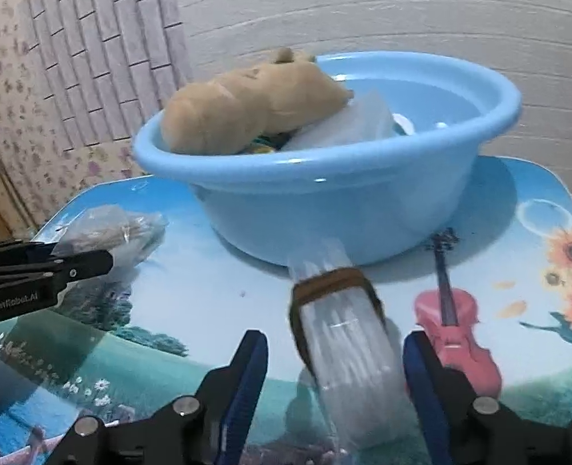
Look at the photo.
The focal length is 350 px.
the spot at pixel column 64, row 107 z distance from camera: 94.5 centimetres.
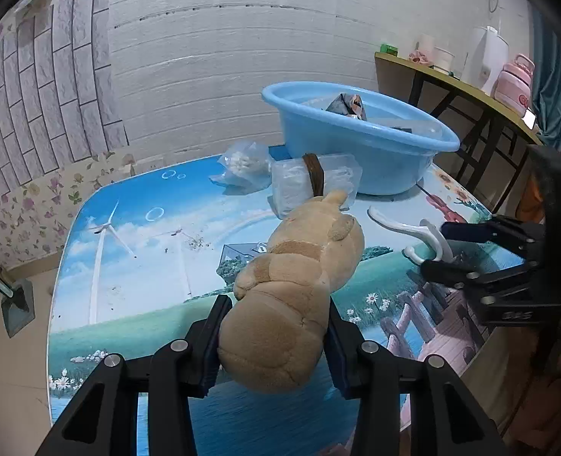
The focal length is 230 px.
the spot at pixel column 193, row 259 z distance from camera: 18.3 centimetres.
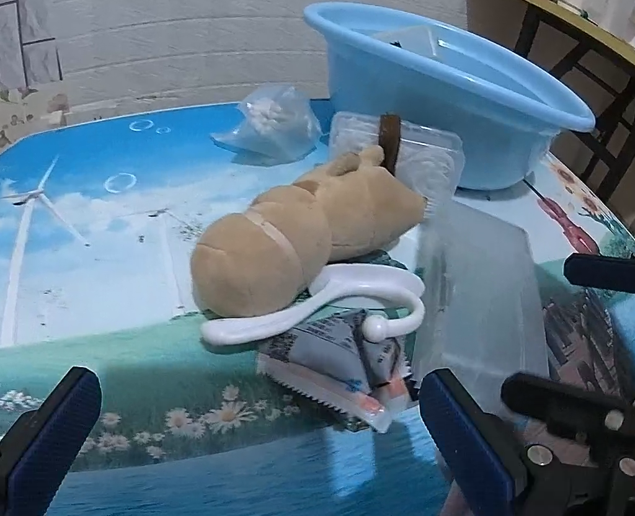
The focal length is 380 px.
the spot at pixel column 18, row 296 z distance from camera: 14.8 centimetres.
